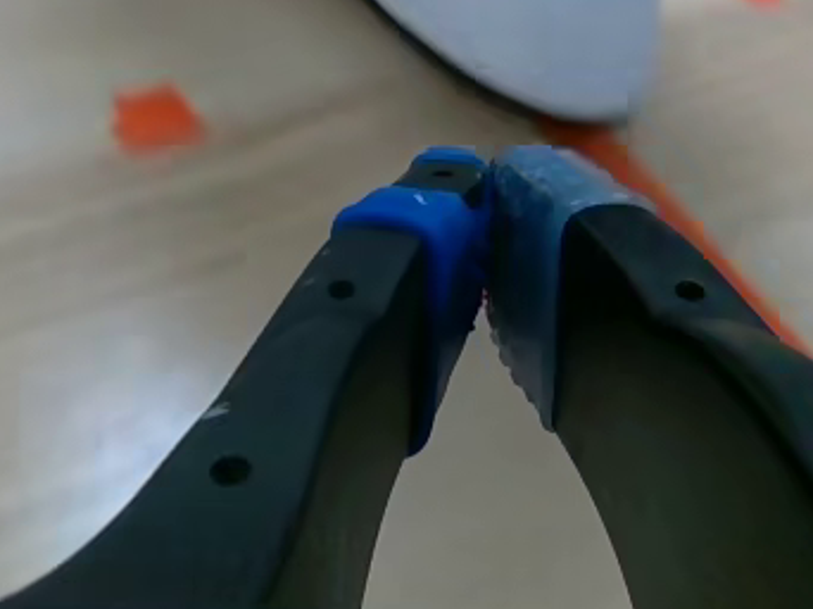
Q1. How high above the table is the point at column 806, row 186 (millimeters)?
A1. It's 0 millimeters up.

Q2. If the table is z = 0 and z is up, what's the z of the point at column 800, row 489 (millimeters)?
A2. Its height is 104 millimeters.

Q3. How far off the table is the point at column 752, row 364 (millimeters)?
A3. Its height is 100 millimeters.

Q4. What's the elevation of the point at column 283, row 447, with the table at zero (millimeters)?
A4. It's 94 millimeters up.

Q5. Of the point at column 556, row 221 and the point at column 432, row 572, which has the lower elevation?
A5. The point at column 432, row 572 is lower.

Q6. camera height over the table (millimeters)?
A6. It's 159 millimeters up.

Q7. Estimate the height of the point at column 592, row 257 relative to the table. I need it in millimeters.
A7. Its height is 87 millimeters.

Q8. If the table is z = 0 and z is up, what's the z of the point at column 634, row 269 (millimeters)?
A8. Its height is 92 millimeters.

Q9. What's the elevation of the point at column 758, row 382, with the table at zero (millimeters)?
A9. It's 101 millimeters up.

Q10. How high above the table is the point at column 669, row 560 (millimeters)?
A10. It's 79 millimeters up.

